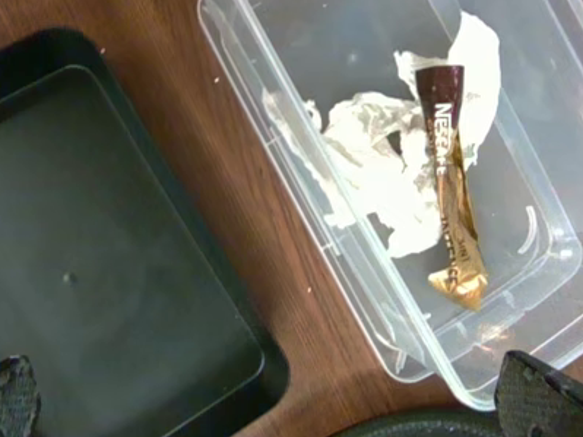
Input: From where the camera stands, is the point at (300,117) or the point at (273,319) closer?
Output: point at (300,117)
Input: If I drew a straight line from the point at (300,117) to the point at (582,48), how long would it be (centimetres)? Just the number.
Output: 18.5
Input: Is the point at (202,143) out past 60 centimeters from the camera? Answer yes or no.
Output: No.
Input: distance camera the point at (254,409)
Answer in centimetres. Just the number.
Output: 31.0
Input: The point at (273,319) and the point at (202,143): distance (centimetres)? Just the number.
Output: 13.5
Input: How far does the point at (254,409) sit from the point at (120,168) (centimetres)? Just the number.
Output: 18.4
